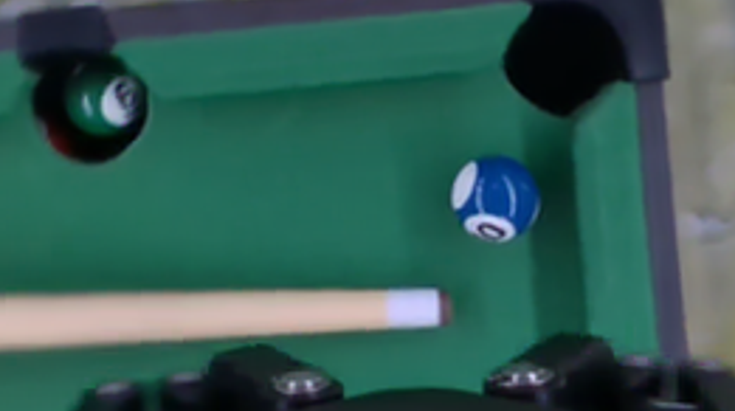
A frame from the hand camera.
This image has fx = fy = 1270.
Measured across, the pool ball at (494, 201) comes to 2.6 centimeters.
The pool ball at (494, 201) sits 36.9 centimeters from the camera.
